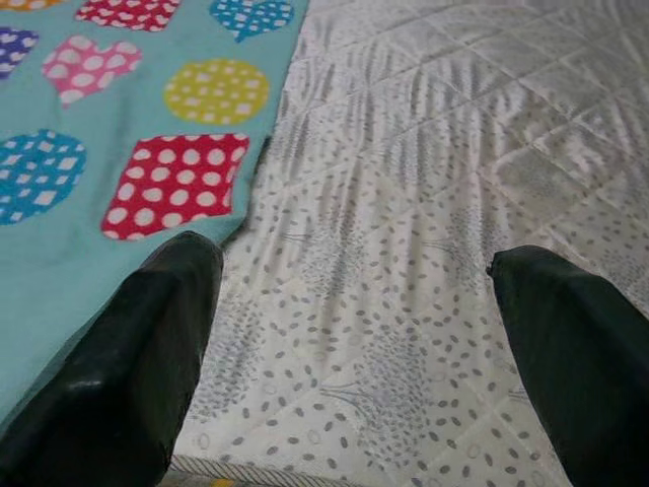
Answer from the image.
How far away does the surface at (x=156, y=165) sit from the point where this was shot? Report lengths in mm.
452 millimeters
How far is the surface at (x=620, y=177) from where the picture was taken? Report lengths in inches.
20 inches
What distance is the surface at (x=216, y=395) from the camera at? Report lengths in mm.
330 millimeters
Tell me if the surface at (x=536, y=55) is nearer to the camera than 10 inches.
No
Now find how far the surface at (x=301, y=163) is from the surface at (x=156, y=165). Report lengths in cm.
16 centimeters
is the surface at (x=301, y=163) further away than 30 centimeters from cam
Yes
